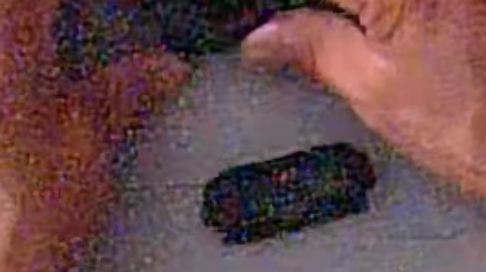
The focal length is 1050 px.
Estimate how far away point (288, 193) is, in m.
0.309
